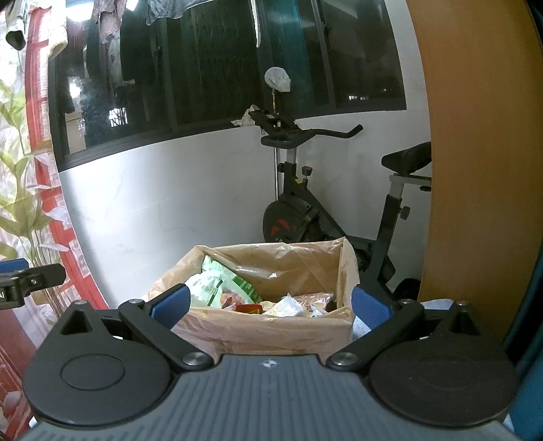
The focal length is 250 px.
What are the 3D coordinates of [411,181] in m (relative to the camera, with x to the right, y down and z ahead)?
(0.523, -0.157, 0.820)

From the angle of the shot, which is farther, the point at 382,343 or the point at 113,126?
the point at 113,126

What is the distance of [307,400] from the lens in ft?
0.141

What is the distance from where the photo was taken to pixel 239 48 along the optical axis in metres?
1.492

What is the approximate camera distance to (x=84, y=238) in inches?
39.58

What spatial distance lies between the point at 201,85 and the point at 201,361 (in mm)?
1664

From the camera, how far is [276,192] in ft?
5.618

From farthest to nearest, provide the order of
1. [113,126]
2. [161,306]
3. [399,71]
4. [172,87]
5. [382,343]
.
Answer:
[172,87] → [113,126] → [399,71] → [161,306] → [382,343]

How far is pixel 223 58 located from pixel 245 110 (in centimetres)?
41.6

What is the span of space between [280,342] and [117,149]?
1267 millimetres

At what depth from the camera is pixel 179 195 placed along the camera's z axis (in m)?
1.316

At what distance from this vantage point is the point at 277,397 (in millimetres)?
44

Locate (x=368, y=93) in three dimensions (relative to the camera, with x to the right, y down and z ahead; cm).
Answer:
(52.0, -67.9, 112.7)

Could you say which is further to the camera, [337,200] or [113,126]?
[337,200]

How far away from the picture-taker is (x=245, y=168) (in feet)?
5.080

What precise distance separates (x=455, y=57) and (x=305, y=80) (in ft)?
4.395

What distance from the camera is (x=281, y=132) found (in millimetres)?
1169

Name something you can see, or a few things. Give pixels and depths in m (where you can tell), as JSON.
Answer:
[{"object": "cardboard box", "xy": [272, 331], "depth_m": 0.282}, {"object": "red packet", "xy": [248, 308]}, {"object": "wooden panel", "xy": [475, 153], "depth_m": 0.383}]
